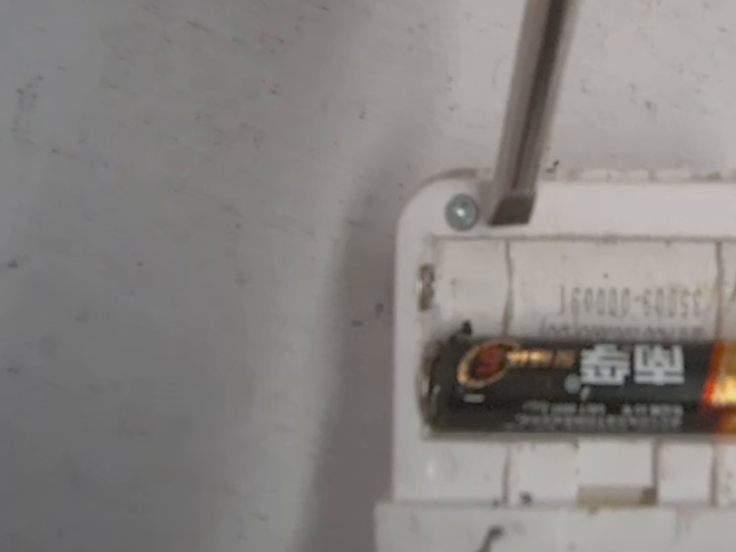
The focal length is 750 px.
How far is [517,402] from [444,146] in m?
0.048

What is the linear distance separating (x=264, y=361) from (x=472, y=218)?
5.2 centimetres

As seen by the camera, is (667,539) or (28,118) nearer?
(667,539)

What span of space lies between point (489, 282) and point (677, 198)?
2.5 cm

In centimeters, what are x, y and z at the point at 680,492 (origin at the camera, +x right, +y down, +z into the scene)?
(3.5, 2.3, 8.0)

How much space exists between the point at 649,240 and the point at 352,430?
0.059 metres

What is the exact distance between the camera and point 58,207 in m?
0.141

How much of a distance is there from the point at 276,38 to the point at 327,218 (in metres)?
0.030

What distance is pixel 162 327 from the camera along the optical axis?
135mm

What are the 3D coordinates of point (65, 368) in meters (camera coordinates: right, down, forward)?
(-0.044, 0.013, 0.140)

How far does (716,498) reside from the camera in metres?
0.079

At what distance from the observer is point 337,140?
5.03 inches

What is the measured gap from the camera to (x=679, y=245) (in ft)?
0.283

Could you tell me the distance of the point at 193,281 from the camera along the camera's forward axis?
0.134 m

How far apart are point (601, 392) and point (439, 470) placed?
0.021m

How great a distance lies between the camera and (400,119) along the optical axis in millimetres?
125

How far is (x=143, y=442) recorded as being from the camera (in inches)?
5.33

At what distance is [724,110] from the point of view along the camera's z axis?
11.0 cm

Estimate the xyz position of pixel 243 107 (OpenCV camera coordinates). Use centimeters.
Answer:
(-1.8, -2.6, 13.3)

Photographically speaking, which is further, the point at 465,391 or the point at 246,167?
the point at 246,167
